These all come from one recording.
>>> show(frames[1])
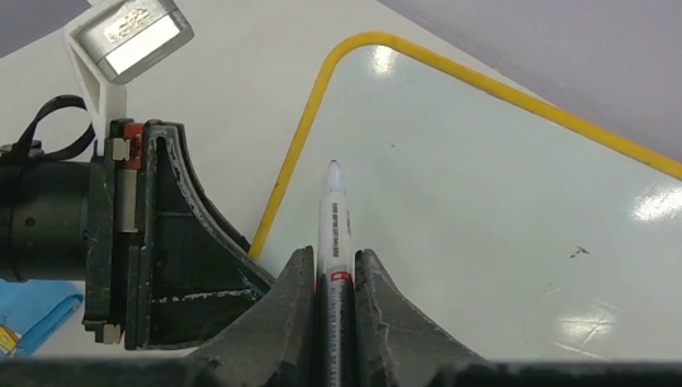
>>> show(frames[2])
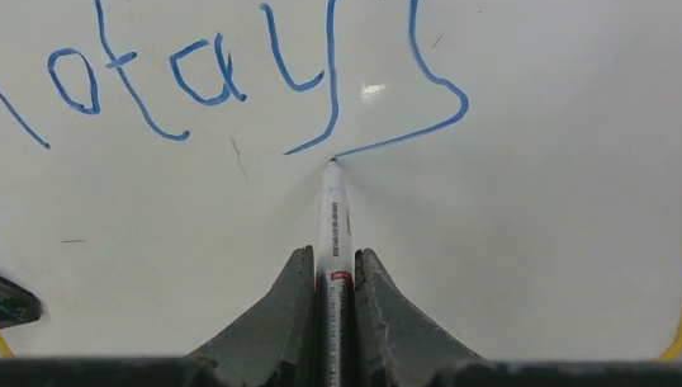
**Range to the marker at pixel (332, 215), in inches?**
Around 6.7 inches.

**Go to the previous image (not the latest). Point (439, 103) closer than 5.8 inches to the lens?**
no

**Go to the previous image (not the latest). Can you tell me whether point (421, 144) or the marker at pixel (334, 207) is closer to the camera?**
Going with the marker at pixel (334, 207).

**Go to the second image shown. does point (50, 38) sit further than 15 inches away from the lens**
no

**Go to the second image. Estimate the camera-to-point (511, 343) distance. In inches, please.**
I'd estimate 10.4 inches.

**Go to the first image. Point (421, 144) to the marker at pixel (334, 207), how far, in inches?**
Roughly 3.2 inches.

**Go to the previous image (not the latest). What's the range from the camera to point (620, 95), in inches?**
Looks like 22.3 inches.

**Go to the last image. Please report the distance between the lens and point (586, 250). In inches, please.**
Around 9.1 inches.

